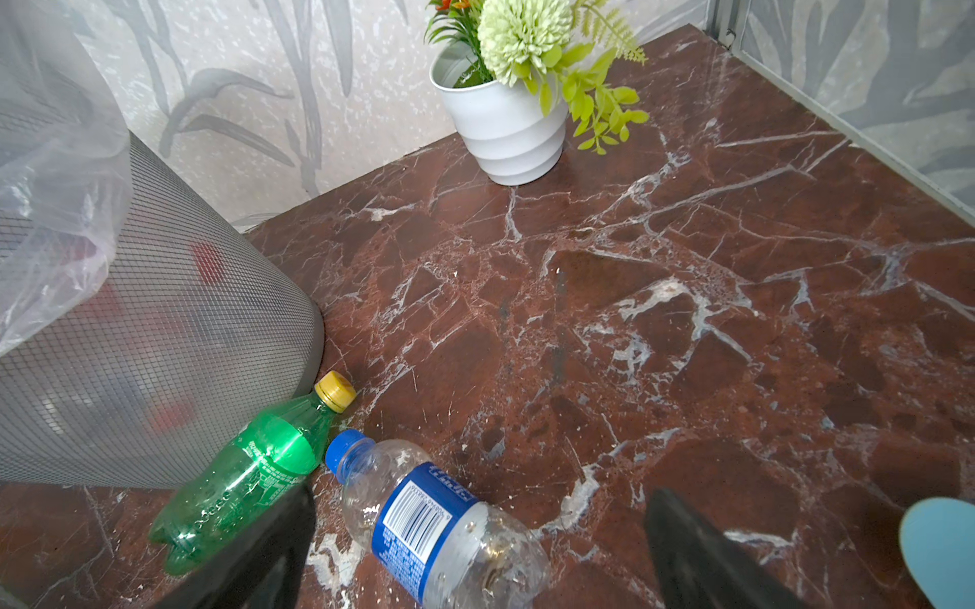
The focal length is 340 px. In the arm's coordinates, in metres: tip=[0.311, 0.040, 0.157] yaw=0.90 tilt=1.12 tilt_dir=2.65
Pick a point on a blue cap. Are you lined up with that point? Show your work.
Blue cap: at (350, 438)
Going straight down, the gripper lands at: (558, 538)
Offset right in the image ≈ -0.130 m
Offset up in the image ≈ 0.058 m
Image right, in the arm's axes = (cos(yaw), sin(yaw)) = (cos(0.90), sin(0.90)) = (0.622, 0.783)
Image up, in the arm's axes = (-sin(yaw), cos(yaw)) = (-0.783, 0.622)
Move = offset right × image right + offset up × image up = -0.130 × (0.622, 0.783) + 0.058 × (-0.783, 0.622) = (-0.126, -0.066) m
Goal = tip + move = (0.311, 0.040) + (-0.126, -0.066) = (0.185, -0.026) m
Length of the move = √((-0.126)² + (-0.066)²) = 0.142 m
Lined up (within 0.02 m)? 0.142 ≥ 0.02, so no
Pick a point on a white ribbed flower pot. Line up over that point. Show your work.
White ribbed flower pot: at (512, 138)
Going straight down, the gripper lands at: (558, 538)
Offset right in the image ≈ 0.012 m (measured parallel to the ground, though from here the point appears left of the landing spot)
Offset up in the image ≈ 0.293 m
Image right, in the arm's axes = (cos(yaw), sin(yaw)) = (cos(0.90), sin(0.90)) = (0.622, 0.783)
Image up, in the arm's axes = (-sin(yaw), cos(yaw)) = (-0.783, 0.622)
Move = offset right × image right + offset up × image up = 0.012 × (0.622, 0.783) + 0.293 × (-0.783, 0.622) = (-0.222, 0.192) m
Goal = tip + move = (0.311, 0.040) + (-0.222, 0.192) = (0.089, 0.232) m
Length of the move = √((-0.222)² + 0.192²) = 0.294 m
Lined up already (within 0.02 m)? 0.294 ≥ 0.02, so no
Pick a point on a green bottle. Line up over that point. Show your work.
Green bottle: at (275, 451)
Going straight down, the gripper lands at: (558, 538)
Offset right in the image ≈ -0.188 m
Offset up in the image ≈ 0.054 m
Image right, in the arm's axes = (cos(yaw), sin(yaw)) = (cos(0.90), sin(0.90)) = (0.622, 0.783)
Image up, in the arm's axes = (-sin(yaw), cos(yaw)) = (-0.783, 0.622)
Move = offset right × image right + offset up × image up = -0.188 × (0.622, 0.783) + 0.054 × (-0.783, 0.622) = (-0.159, -0.114) m
Goal = tip + move = (0.311, 0.040) + (-0.159, -0.114) = (0.152, -0.074) m
Length of the move = √((-0.159)² + (-0.114)²) = 0.196 m
Lined up already (within 0.02 m)? 0.196 ≥ 0.02, so no
